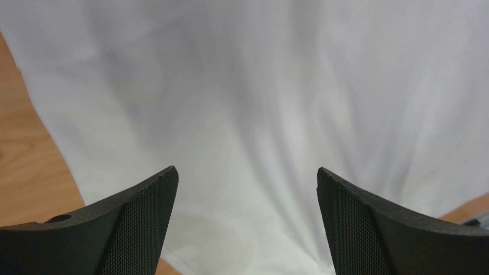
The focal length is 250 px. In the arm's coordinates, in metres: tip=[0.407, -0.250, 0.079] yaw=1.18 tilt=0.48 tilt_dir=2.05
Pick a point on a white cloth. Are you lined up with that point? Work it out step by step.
White cloth: at (252, 91)
Where the gripper would land: (221, 125)
Error right in the picture ≈ 0.025 m
Error up in the picture ≈ 0.028 m
Picture right, in the arm's axes = (cos(yaw), sin(yaw)) = (cos(1.18), sin(1.18)) = (0.381, 0.925)
Picture up, in the arm's axes = (-sin(yaw), cos(yaw)) = (-0.925, 0.381)
Move = error right · picture right + error up · picture up = 0.025 · (0.381, 0.925) + 0.028 · (-0.925, 0.381) = (-0.016, 0.034) m
Target = tip + move = (0.407, -0.250) + (-0.016, 0.034) = (0.391, -0.216) m
Distance to move = √((-0.016)² + 0.034²) = 0.038 m
Lined up (within 0.02 m)? 0.038 ≥ 0.02, so no
